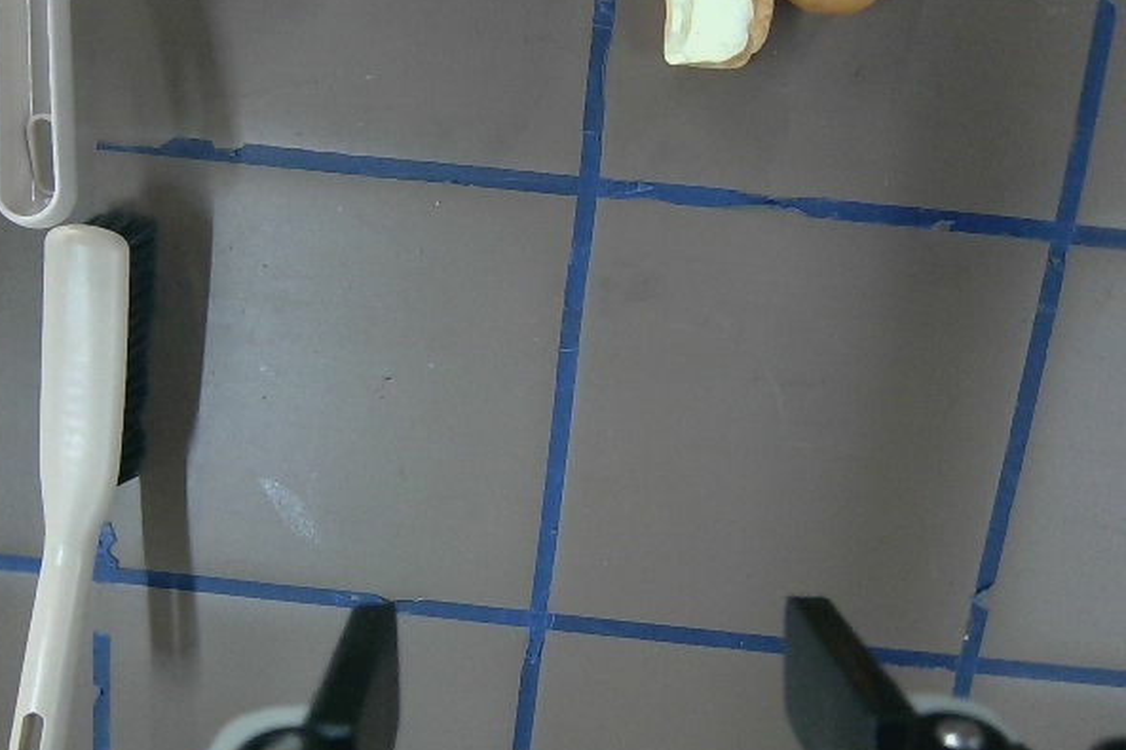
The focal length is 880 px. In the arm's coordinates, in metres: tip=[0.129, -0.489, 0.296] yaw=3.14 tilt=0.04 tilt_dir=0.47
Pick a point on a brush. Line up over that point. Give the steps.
Brush: at (97, 264)
Spot straight below the gripper: (568, 358)
Gap right in the image ≈ -0.213 m
Gap up in the image ≈ 0.058 m
Image right, in the arm's axes = (cos(yaw), sin(yaw)) = (cos(3.14), sin(3.14)) = (-1.000, 0.002)
Image up, in the arm's axes = (-sin(yaw), cos(yaw)) = (-0.002, -1.000)
Move = gap right × image right + gap up × image up = -0.213 × (-1.000, 0.002) + 0.058 × (-0.002, -1.000) = (0.213, -0.058) m
Target = tip + move = (0.129, -0.489) + (0.213, -0.058) = (0.342, -0.547) m
Length of the move = √(0.213² + (-0.058)²) = 0.221 m
Lined up before the move (within 0.02 m)? 0.221 ≥ 0.02, so no
